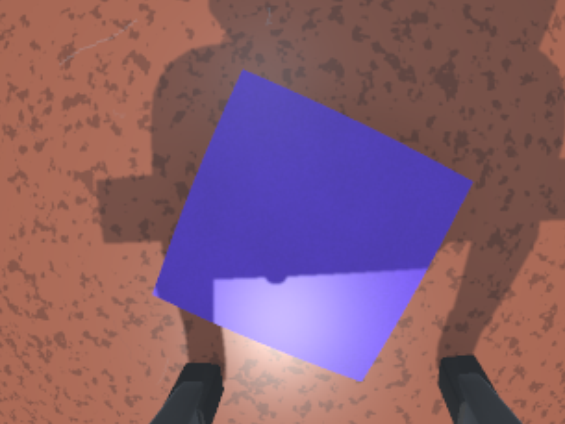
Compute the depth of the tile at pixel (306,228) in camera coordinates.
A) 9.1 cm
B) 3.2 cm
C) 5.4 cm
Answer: A) 9.1 cm
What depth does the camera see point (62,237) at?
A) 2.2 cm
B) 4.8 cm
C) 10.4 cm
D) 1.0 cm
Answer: C) 10.4 cm
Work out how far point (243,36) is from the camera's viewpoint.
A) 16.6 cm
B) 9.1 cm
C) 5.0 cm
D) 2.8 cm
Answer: B) 9.1 cm
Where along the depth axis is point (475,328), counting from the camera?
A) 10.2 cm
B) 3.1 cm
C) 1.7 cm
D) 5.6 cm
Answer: A) 10.2 cm
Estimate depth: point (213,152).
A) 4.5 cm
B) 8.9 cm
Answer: B) 8.9 cm
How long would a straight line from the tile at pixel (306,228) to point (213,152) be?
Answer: 2.6 cm
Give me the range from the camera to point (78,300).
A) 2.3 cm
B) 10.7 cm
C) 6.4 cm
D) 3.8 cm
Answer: B) 10.7 cm
